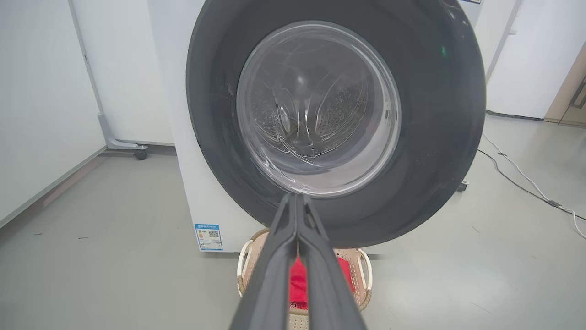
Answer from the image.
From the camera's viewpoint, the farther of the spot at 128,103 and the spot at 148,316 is the spot at 128,103.
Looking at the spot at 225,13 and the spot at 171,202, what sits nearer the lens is the spot at 225,13.
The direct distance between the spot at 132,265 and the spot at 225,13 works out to 0.61 m.
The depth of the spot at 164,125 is 1.02 m.
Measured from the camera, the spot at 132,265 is 0.54 m away.
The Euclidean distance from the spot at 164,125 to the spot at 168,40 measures 0.80 m.
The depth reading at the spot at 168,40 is 0.34 m.
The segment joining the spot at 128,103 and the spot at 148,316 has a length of 0.87 m.
